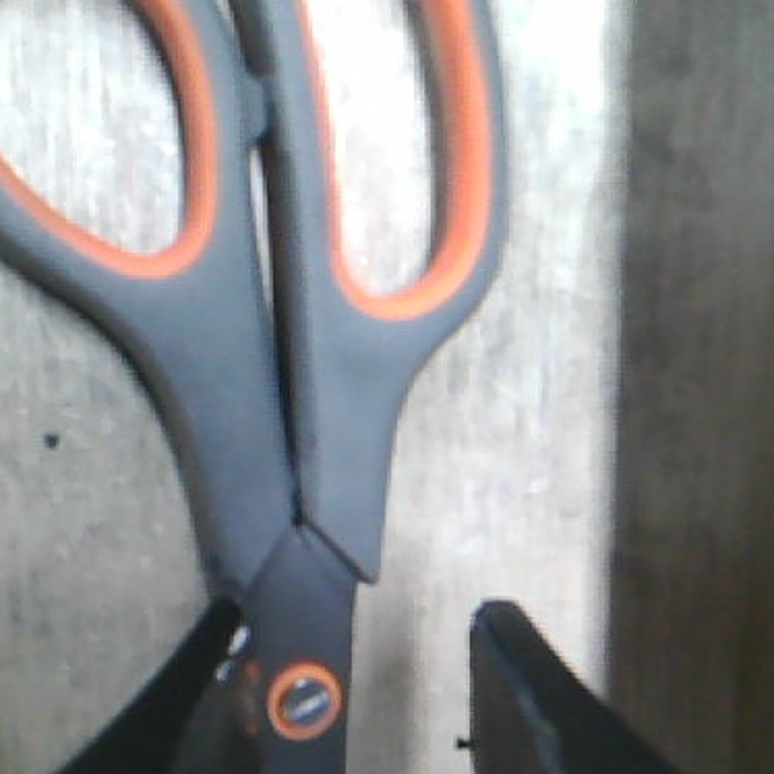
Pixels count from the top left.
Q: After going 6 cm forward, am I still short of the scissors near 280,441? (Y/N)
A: N
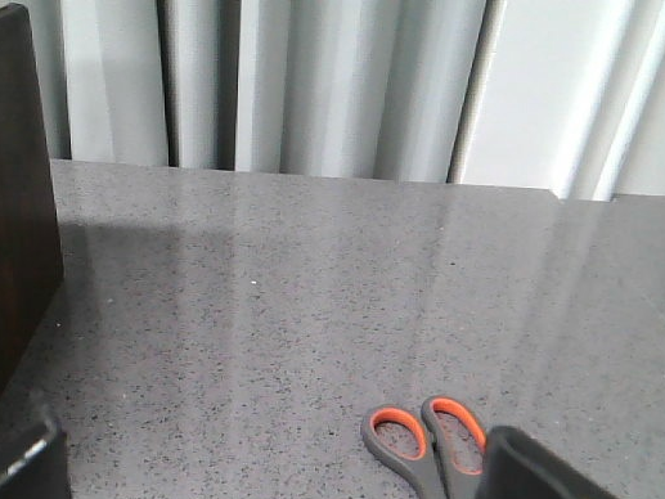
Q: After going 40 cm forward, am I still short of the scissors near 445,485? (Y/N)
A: N
